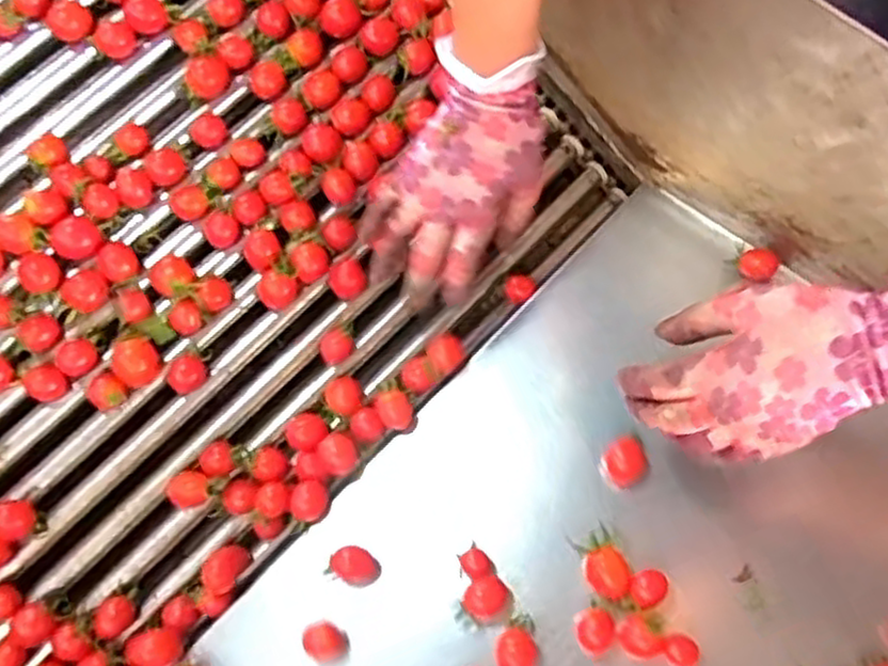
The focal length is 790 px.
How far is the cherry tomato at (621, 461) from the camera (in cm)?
56.9
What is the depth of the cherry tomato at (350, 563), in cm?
57.2
